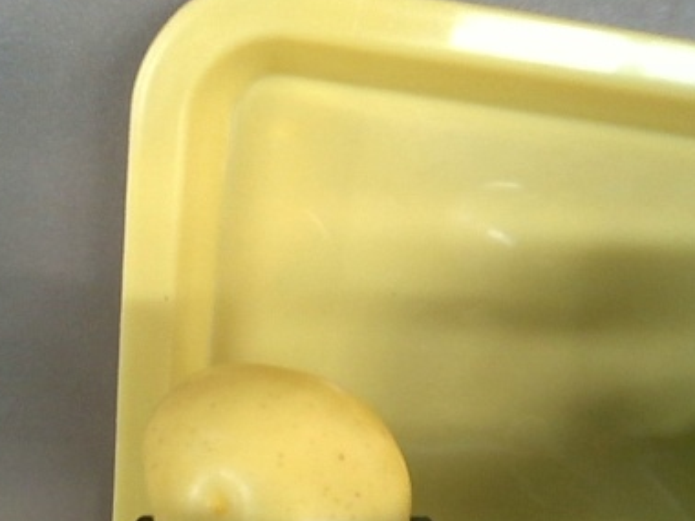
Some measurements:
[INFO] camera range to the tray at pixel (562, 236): 230 millimetres.
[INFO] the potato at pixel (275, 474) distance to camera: 117 millimetres.
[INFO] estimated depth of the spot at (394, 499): 124 millimetres.
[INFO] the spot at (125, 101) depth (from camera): 208 millimetres.
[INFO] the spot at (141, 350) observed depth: 211 millimetres.
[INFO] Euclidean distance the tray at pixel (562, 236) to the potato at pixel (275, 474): 145 millimetres.
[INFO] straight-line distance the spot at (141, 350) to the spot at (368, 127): 95 millimetres.
